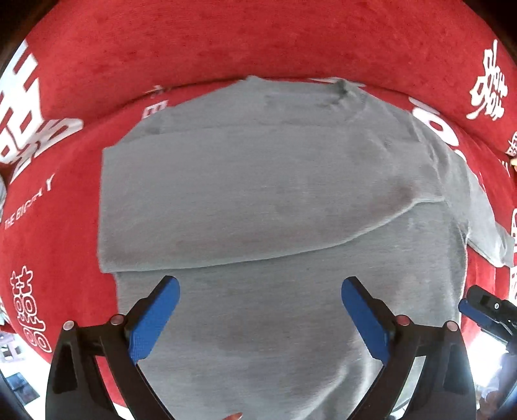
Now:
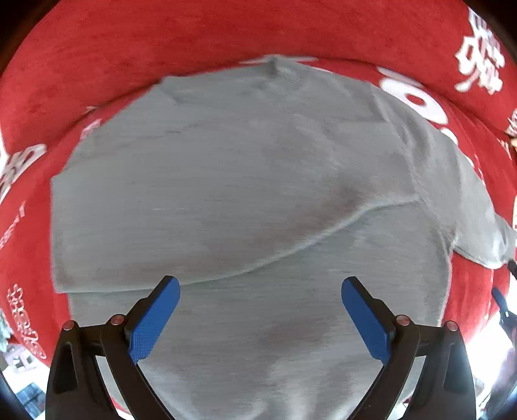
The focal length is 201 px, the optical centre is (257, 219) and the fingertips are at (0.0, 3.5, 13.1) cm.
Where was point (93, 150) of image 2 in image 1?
[169, 126]
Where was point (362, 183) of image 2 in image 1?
[412, 184]
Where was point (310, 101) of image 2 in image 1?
[370, 120]
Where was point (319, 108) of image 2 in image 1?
[377, 126]
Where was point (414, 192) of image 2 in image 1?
[441, 195]
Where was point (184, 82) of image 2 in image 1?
[268, 83]
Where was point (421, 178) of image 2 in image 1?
[444, 185]
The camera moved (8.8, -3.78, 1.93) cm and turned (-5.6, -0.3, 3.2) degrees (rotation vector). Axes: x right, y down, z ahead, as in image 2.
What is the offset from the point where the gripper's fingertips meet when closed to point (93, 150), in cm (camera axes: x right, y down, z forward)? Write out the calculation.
In image 1: (169, 126)
Lens distortion: too large to triangulate
Depth ≈ 16.2 cm
Right of the camera ≈ -18.8 cm
Down from the camera ≈ -8.0 cm
Offset = (right, down, depth) − fingertips = (-18.8, -8.0, 16.2) − (0.0, 3.5, 13.1) = (-18.8, -11.5, 3.1) cm
Would closing now pinch that exact spot? no
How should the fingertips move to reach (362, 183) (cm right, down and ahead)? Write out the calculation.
In image 1: (412, 184)
Lens distortion: too large to triangulate
Depth ≈ 16.6 cm
Right of the camera ≈ 9.8 cm
Down from the camera ≈ -3.4 cm
Offset = (right, down, depth) − fingertips = (9.8, -3.4, 16.6) − (0.0, 3.5, 13.1) = (9.8, -6.9, 3.5) cm
Would closing now pinch that exact spot? no
